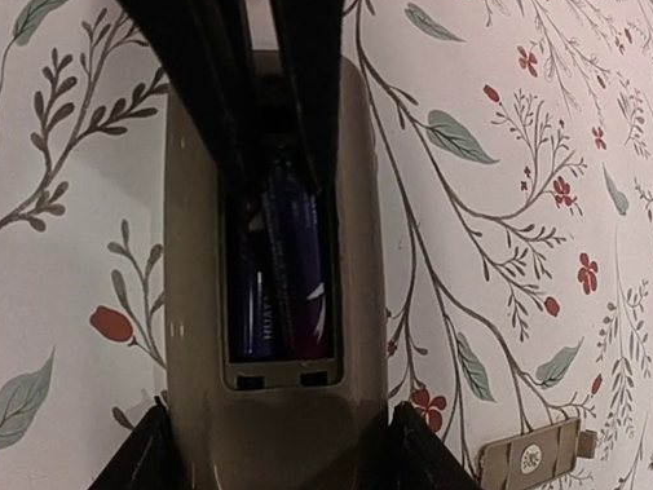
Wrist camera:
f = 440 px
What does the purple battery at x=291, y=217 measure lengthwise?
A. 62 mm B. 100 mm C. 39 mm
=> C
